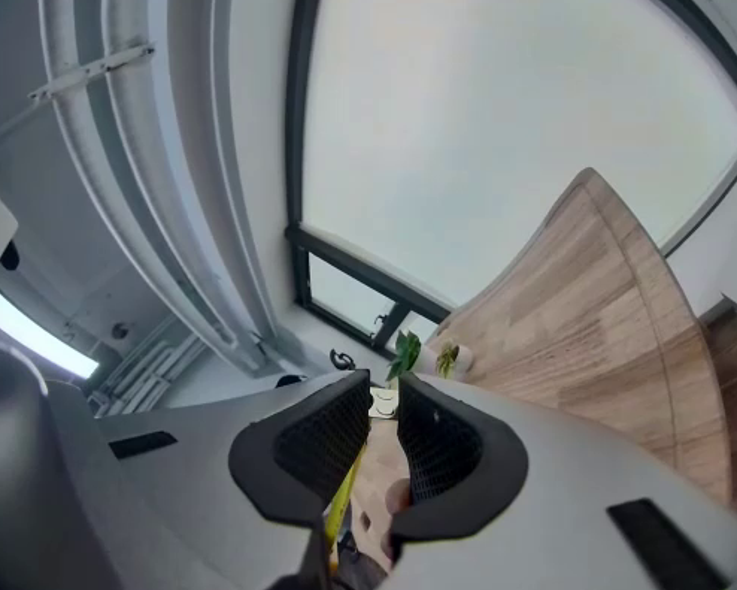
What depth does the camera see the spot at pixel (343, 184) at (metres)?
1.052

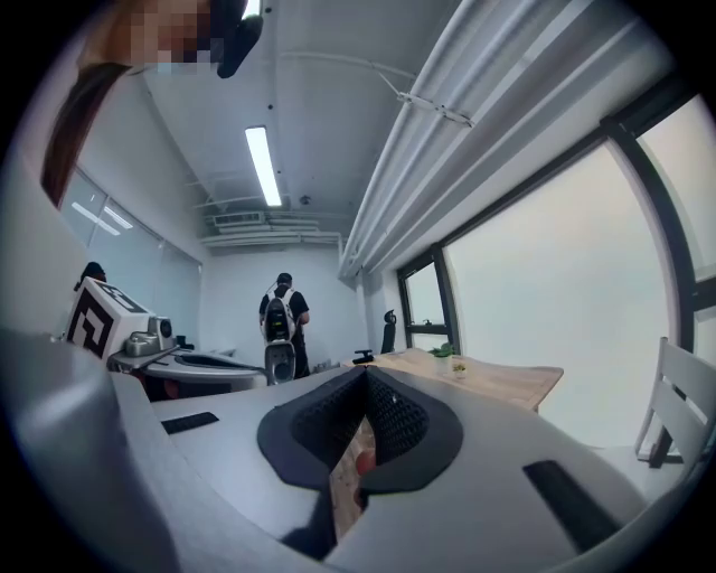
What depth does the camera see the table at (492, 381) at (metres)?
0.604

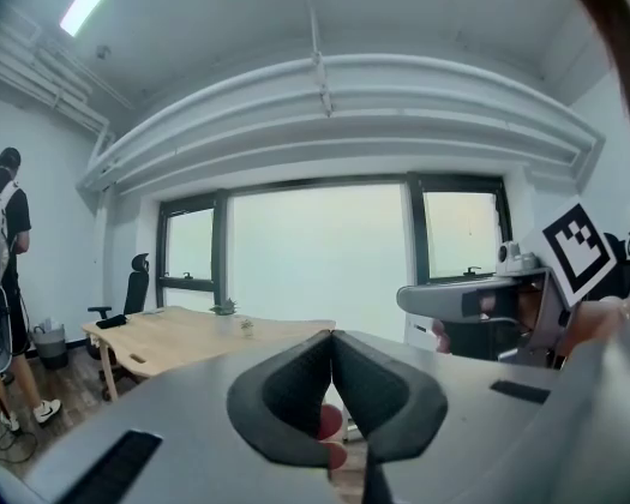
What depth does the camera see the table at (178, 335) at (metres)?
0.774

